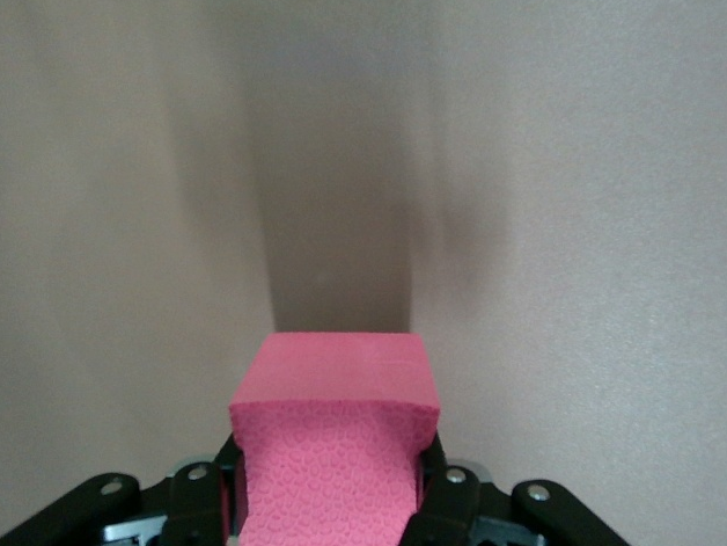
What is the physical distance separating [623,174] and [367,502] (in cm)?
14.4

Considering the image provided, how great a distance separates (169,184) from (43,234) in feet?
0.305

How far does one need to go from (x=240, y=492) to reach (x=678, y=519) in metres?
0.186

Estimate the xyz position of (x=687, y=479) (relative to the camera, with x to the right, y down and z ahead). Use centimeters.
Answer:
(13.5, 8.6, 18.3)

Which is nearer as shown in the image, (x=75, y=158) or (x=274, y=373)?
(x=274, y=373)

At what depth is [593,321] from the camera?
0.179 metres

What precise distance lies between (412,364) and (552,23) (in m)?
0.130

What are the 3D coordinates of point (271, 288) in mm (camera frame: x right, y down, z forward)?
(-45, 7, 219)

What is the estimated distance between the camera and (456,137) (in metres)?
0.177

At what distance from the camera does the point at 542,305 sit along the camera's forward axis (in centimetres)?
18.3

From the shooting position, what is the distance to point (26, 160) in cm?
24.2

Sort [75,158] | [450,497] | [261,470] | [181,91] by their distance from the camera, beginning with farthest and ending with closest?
[75,158]
[181,91]
[261,470]
[450,497]

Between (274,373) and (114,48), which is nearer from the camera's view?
(274,373)

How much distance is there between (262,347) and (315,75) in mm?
113

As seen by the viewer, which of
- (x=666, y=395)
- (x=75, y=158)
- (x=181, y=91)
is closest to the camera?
(x=666, y=395)

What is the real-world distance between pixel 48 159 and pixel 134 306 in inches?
3.52

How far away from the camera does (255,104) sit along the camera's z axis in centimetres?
19.8

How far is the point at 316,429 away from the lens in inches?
4.99

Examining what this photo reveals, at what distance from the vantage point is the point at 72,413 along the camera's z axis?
28.3 cm

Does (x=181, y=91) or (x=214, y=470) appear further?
(x=181, y=91)

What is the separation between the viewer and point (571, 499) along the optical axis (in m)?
0.104

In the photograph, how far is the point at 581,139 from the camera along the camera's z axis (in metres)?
0.165

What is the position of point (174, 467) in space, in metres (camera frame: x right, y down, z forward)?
(-0.115, 0.118, 0.269)
